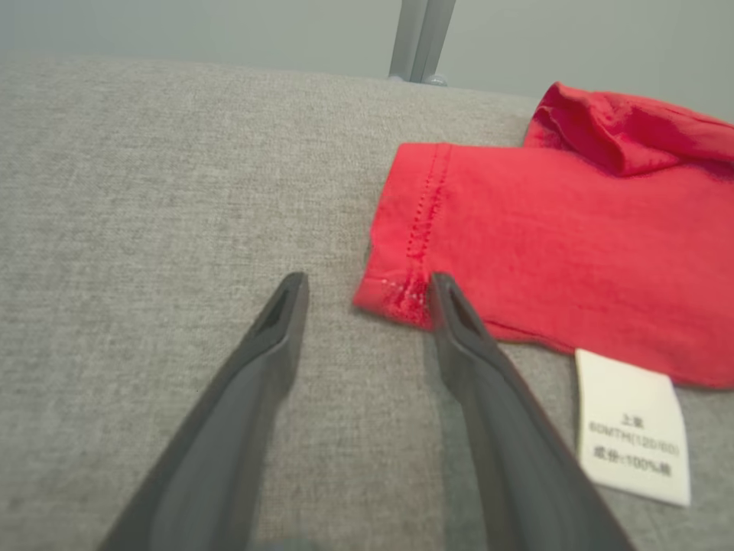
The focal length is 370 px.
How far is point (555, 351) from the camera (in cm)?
10.2
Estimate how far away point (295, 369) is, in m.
0.084
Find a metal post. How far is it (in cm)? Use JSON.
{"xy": [420, 38], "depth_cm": 50.6}
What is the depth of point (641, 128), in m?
0.140
